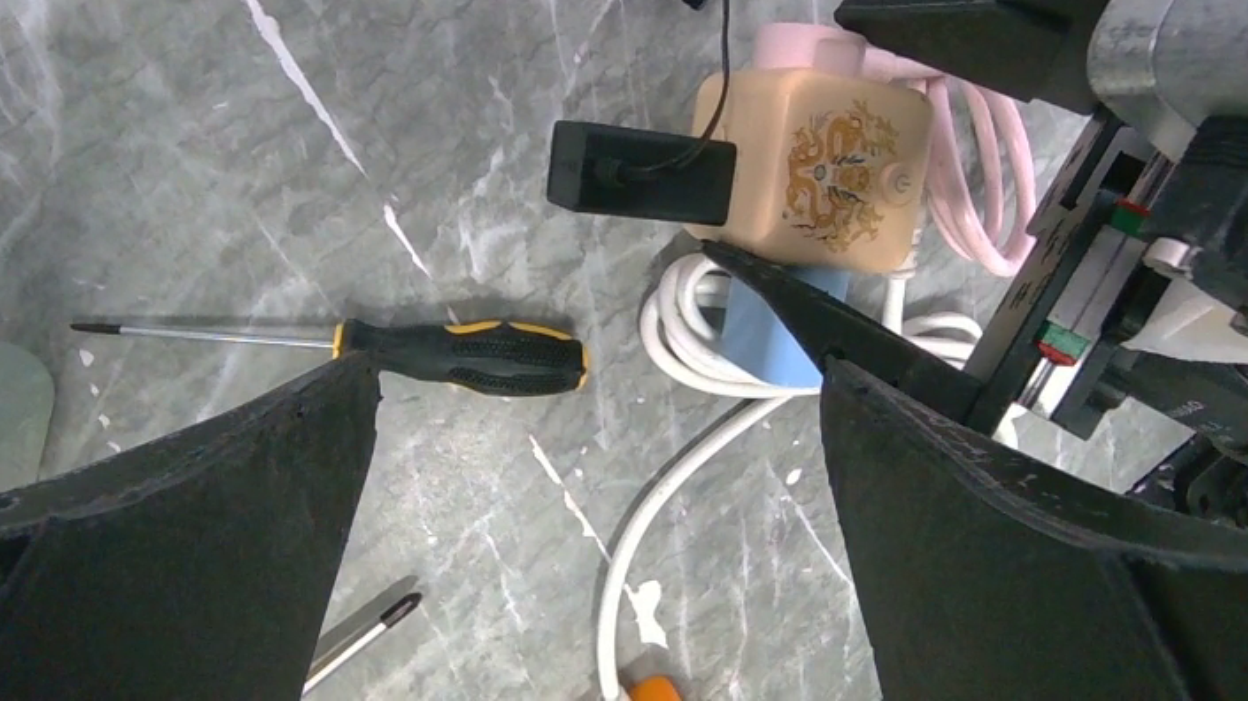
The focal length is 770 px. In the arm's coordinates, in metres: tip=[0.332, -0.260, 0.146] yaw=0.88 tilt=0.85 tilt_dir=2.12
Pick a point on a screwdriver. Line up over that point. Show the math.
Screwdriver: at (501, 356)
Going straight down, the gripper lands at: (481, 294)
Offset right in the picture ~ 0.002 m
Offset up in the picture ~ -0.019 m
Picture right, in the arm's axes = (cos(yaw), sin(yaw)) = (cos(0.88), sin(0.88)) = (0.637, 0.771)
Picture up, in the arm's axes = (-sin(yaw), cos(yaw)) = (-0.771, 0.637)
Move = offset right * picture right + offset up * picture up = 0.002 * (0.637, 0.771) + (-0.019) * (-0.771, 0.637) = (0.016, -0.011) m
Goal = tip + move = (0.332, -0.260) + (0.016, -0.011) = (0.348, -0.271) m
Distance to move = sqrt(0.016**2 + (-0.011)**2) = 0.019 m
Lined up before moving (within 0.02 m)? 0.019 < 0.02, so yes
